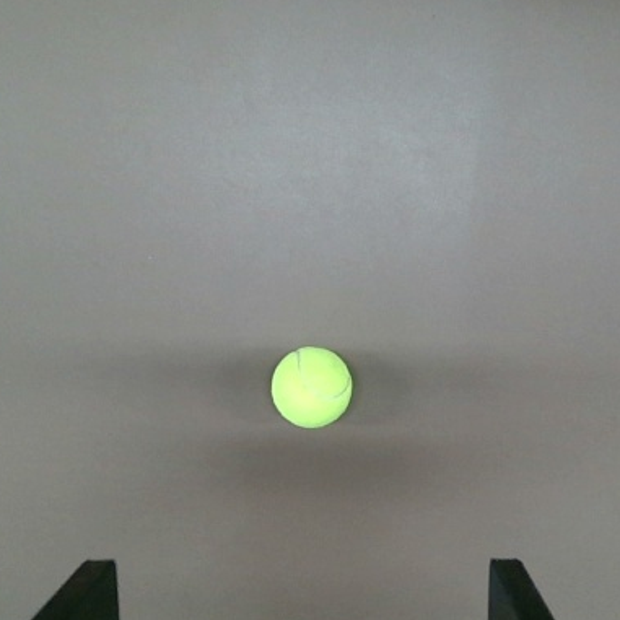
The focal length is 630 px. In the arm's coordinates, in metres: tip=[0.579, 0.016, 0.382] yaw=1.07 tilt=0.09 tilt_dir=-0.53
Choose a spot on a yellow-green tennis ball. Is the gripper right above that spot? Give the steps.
Yellow-green tennis ball: at (313, 376)
Going straight down, the gripper lands at: (334, 329)
Gap right in the image ≈ -0.015 m
Gap up in the image ≈ -0.021 m
Image right, in the arm's axes = (cos(yaw), sin(yaw)) = (cos(1.07), sin(1.07)) = (0.480, 0.877)
Image up, in the arm's axes = (-sin(yaw), cos(yaw)) = (-0.877, 0.480)
Move = gap right × image right + gap up × image up = -0.015 × (0.480, 0.877) + (-0.021) × (-0.877, 0.480) = (0.011, -0.023) m
Target = tip + move = (0.579, 0.016) + (0.011, -0.023) = (0.590, -0.007) m
Length of the move = √(0.011² + (-0.023)²) = 0.025 m
Lined up (within 0.02 m)? 0.025 ≥ 0.02, so no
